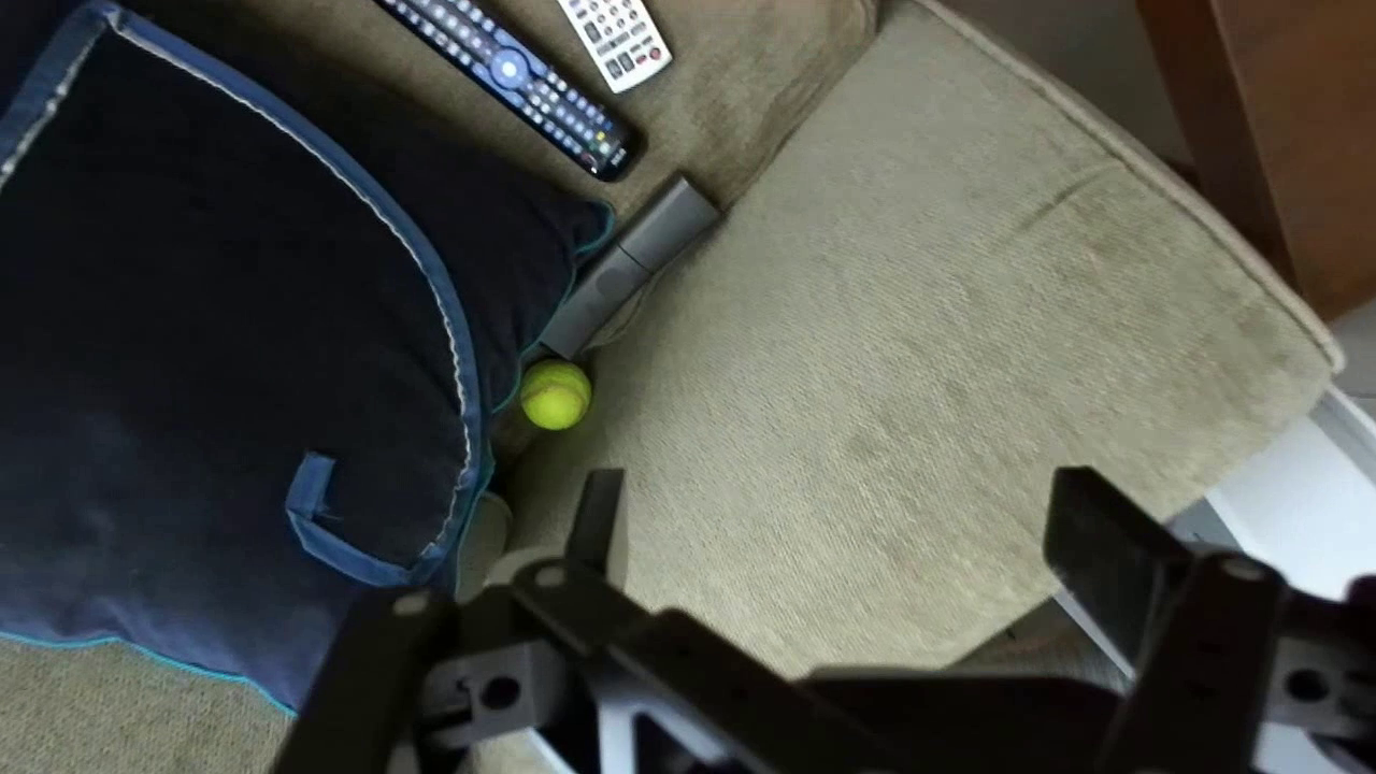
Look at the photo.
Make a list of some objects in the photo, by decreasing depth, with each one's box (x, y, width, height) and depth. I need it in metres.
1. yellow tennis ball: [520, 360, 71, 70], 0.696 m
2. black remote control: [376, 0, 268, 182], 0.589 m
3. brown wooden furniture: [1138, 0, 238, 319], 0.485 m
4. dark blue pillow: [0, 3, 610, 704], 0.428 m

